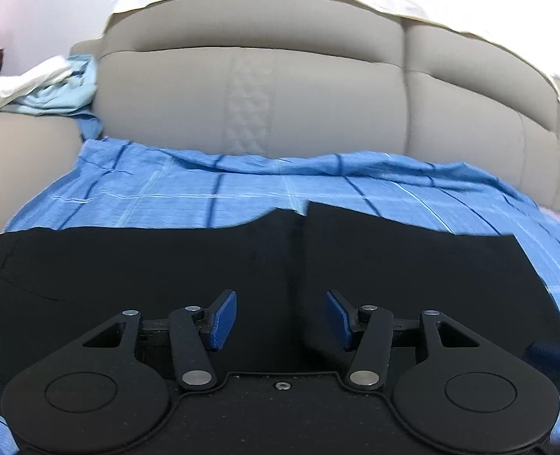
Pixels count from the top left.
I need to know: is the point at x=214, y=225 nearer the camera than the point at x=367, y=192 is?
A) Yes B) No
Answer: A
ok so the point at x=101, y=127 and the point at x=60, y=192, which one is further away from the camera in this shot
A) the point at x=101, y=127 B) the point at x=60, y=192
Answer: A
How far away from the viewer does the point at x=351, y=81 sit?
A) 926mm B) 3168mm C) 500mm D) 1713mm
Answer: C
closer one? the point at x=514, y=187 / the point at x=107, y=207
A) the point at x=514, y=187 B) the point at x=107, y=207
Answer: B
